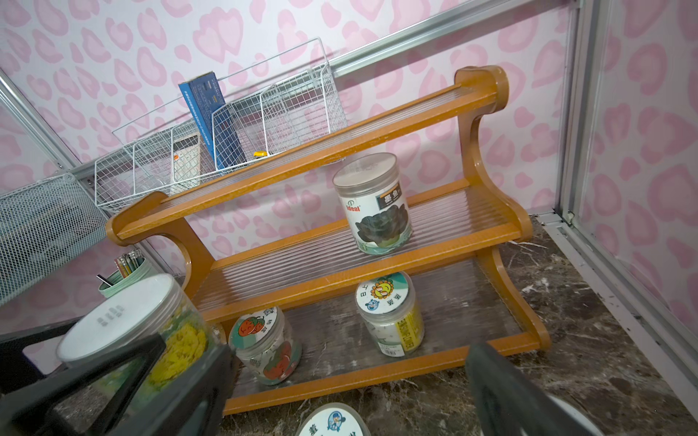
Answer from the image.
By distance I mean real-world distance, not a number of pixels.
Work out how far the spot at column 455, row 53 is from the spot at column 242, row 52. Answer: Approximately 41.7 centimeters
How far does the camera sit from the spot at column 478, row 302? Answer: Approximately 39.3 centimeters
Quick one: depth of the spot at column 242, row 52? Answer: Approximately 50.0 centimeters
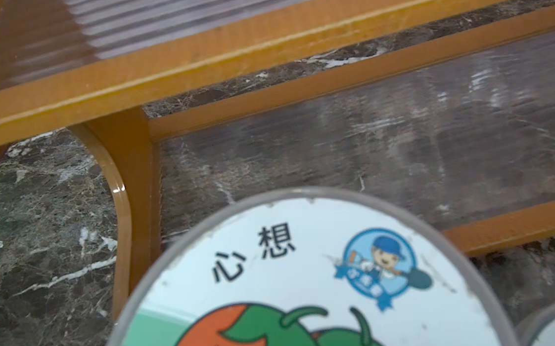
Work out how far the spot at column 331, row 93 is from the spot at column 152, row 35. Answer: Approximately 19.5 centimeters
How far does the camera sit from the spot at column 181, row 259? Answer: Approximately 7.0 centimeters
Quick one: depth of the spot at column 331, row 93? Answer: Approximately 31.1 centimeters
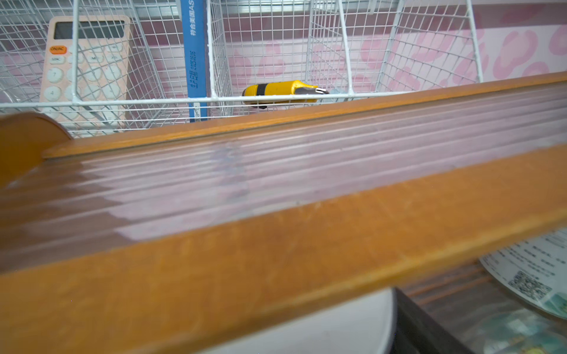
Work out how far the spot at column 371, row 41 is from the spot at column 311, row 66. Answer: Approximately 8.8 centimeters
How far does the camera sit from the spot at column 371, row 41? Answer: Approximately 27.9 centimeters
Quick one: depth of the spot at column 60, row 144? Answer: Approximately 9.7 centimeters
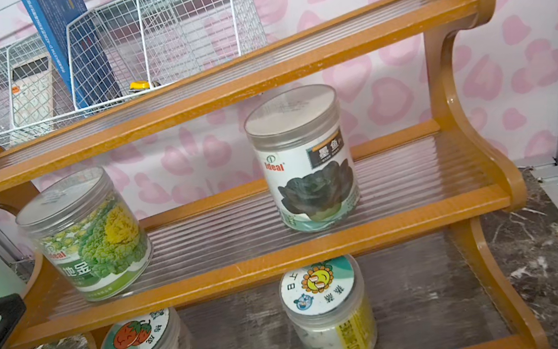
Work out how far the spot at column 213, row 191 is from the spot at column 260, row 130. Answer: Approximately 40.7 centimeters
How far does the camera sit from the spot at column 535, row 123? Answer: Approximately 52.1 centimeters
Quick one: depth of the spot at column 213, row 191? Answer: Approximately 67.2 centimeters
